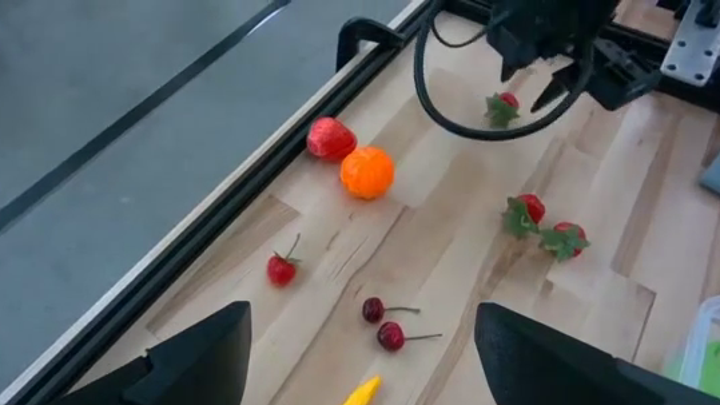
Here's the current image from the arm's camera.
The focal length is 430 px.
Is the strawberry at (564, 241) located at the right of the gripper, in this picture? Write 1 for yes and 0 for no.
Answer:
1
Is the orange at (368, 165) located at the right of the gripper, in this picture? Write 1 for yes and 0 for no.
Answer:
1
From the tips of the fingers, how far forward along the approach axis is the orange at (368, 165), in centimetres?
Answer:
32.0 centimetres.
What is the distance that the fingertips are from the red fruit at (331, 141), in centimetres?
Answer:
34.7 centimetres.
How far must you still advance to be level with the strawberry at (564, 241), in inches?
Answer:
10.5 inches.
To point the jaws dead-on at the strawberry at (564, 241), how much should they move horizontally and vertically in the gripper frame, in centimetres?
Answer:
Right: 20.2 centimetres / down: 7.2 centimetres.
